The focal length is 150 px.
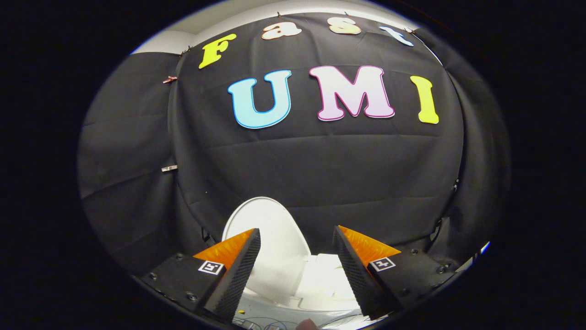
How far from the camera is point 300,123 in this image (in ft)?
2.144

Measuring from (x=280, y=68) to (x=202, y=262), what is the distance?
2.734ft

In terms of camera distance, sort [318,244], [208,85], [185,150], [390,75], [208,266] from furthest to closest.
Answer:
[318,244] > [185,150] > [208,85] > [390,75] > [208,266]

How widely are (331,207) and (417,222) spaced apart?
0.667 metres

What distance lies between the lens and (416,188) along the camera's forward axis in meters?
0.651

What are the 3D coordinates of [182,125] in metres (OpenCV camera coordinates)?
(-0.723, -0.331, 0.703)

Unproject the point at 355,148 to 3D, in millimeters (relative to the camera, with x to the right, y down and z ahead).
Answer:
(268, -120, 649)

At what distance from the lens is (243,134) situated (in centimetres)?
70.3

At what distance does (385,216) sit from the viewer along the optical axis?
733 mm

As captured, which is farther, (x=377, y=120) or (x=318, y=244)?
(x=318, y=244)

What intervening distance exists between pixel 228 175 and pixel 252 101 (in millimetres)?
473

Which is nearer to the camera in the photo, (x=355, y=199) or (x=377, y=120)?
(x=377, y=120)

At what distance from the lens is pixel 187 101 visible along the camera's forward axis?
0.671 meters

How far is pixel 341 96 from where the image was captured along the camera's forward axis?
0.585m

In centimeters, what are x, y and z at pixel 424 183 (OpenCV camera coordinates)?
(74.3, 8.4, 63.3)

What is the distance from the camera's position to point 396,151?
61.8 cm

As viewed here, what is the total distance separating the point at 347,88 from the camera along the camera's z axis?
1.857 feet

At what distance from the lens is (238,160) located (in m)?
0.746

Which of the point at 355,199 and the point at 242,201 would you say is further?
the point at 242,201

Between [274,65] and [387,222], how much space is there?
1196mm

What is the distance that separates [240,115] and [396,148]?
79.9 centimetres

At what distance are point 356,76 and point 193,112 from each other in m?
0.936

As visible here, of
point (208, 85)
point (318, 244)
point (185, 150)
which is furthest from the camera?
point (318, 244)
